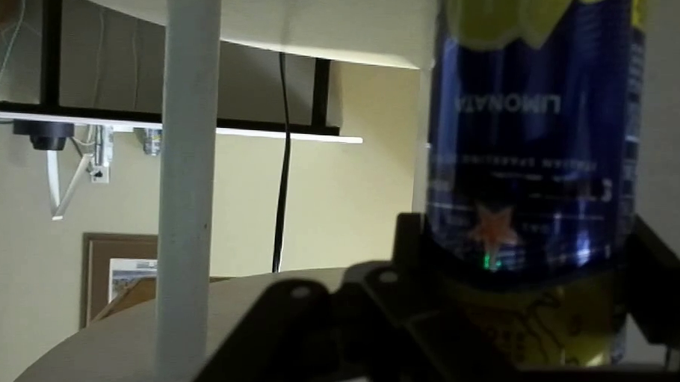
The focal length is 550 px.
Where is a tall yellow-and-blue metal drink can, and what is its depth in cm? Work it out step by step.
Position in the image: (536, 99)
Endpoints: (429, 129), (639, 142)
Size in pixels = √((639 − 429)² + (142 − 129)²) = 210 px
True size ≈ 5.4 cm
Distance = focal length × true size ÷ size in pixels = 550 × 5.4 ÷ 210 = 14.1 cm
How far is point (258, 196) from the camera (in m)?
2.357
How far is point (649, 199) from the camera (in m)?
0.225
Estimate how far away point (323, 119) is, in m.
2.131
